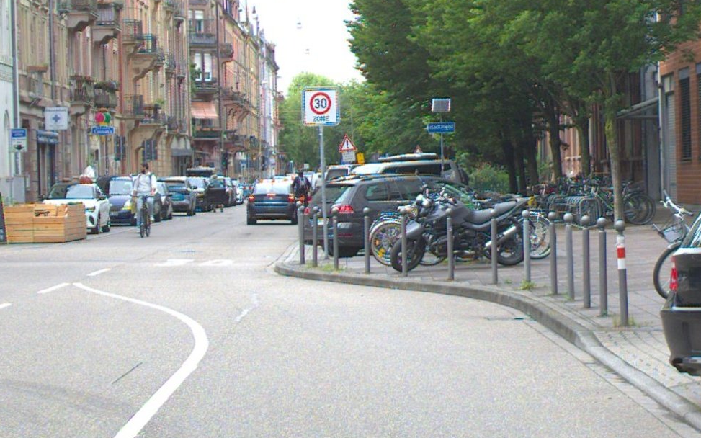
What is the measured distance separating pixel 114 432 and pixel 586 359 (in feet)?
20.9

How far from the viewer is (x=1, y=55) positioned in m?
73.6

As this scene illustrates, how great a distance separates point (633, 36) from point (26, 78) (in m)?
32.3

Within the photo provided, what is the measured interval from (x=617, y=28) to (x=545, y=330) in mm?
27688

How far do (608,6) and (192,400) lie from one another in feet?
117

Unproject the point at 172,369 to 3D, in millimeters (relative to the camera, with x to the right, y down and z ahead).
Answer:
(-1378, 1164, 19151)

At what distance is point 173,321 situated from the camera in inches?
1002

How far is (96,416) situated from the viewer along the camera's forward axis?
15311 mm

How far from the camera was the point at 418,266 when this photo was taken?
3537cm

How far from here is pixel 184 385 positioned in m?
17.6

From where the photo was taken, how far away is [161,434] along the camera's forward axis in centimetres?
1428

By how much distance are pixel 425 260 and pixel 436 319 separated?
855cm

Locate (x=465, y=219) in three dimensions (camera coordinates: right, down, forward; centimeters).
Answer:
(165, 0, 3538)

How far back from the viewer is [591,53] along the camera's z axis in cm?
5187

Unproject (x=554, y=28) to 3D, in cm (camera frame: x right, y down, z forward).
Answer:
(419, -389, 5070)

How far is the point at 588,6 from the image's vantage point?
180 ft

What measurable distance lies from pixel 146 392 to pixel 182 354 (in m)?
3.87

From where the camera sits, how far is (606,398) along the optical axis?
1640 cm
